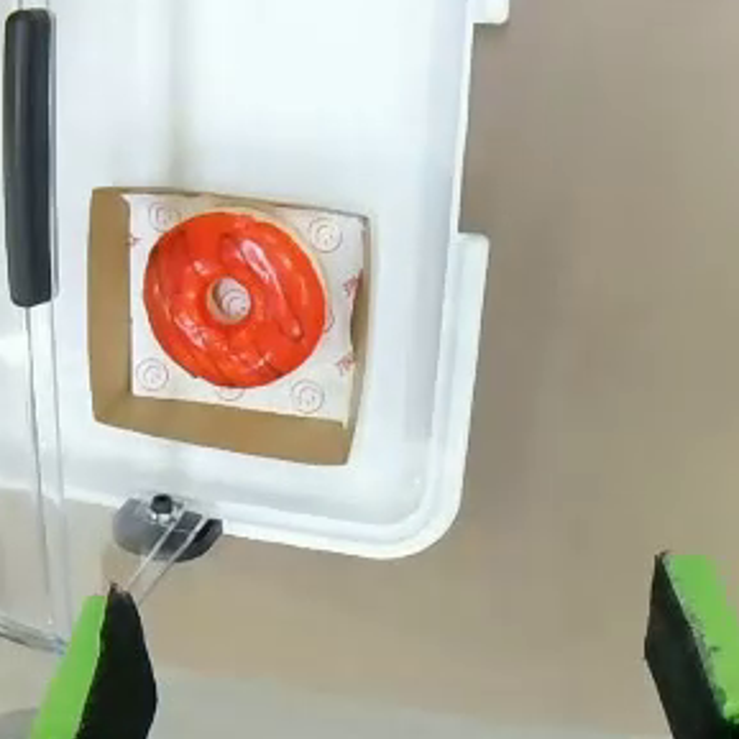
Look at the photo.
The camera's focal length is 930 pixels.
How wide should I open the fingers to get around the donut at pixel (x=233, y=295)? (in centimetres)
9.2 centimetres
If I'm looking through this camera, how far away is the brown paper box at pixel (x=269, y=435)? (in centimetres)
Around 48.3 centimetres.
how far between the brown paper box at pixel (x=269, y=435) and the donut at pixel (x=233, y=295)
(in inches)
Just about 3.1 inches.
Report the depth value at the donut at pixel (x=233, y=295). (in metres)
Depth: 0.457 metres.
